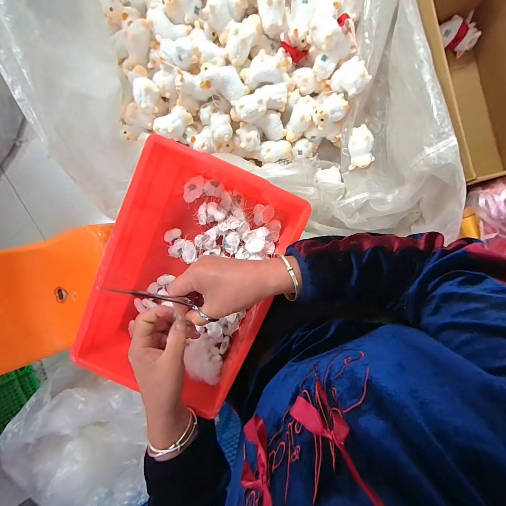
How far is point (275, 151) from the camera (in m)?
0.720
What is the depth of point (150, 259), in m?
0.300
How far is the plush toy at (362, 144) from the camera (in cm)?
70.4
